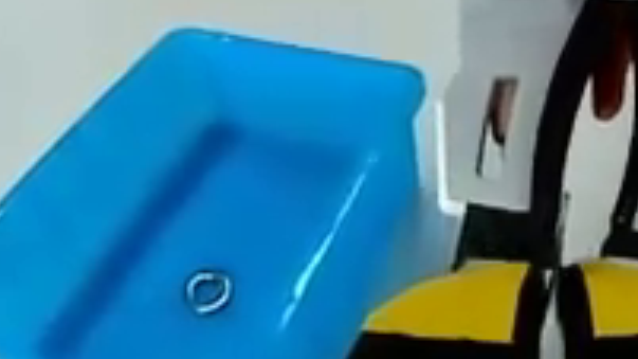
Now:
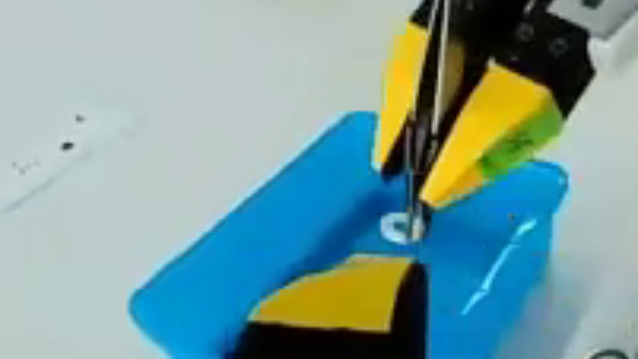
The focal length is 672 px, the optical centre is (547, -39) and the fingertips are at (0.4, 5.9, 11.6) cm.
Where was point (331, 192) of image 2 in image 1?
[163, 124]
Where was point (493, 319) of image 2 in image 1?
[355, 258]
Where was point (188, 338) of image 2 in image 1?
[7, 319]
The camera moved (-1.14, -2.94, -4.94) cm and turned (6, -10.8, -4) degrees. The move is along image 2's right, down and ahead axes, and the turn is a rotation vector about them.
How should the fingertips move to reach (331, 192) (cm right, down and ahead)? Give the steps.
Match in image 1: (163, 124)
Lens distortion: too large to triangulate
Estimated depth ≈ 31.2 cm
Right of the camera ≈ -10.8 cm
Down from the camera ≈ 11.6 cm
Offset = (right, down, depth) − fingertips = (-10.8, 11.6, 31.2) − (0.4, 5.9, 11.6) = (-11.2, 5.7, 19.6) cm
Between the fingers? no
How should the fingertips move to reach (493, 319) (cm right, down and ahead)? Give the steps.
Match in image 1: (355, 258)
Lens distortion: too large to triangulate
Estimated depth ≈ 24.5 cm
Right of the camera ≈ -2.2 cm
Down from the camera ≈ 14.5 cm
Offset = (right, down, depth) − fingertips = (-2.2, 14.5, 24.5) − (0.4, 5.9, 11.6) = (-2.6, 8.6, 12.9) cm
Between the fingers? no
